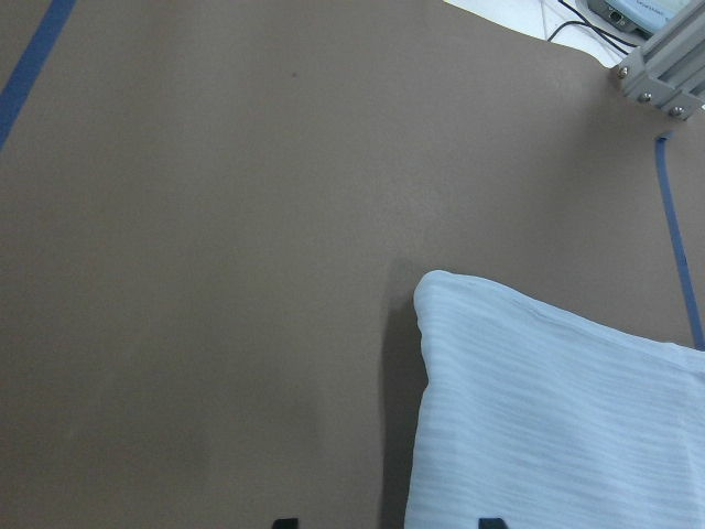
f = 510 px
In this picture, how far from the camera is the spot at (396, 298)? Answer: roughly 25.5 centimeters
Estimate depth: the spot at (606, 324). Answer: roughly 29.8 centimeters
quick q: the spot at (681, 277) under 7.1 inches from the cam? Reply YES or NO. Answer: NO
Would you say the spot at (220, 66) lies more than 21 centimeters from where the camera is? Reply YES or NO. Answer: YES
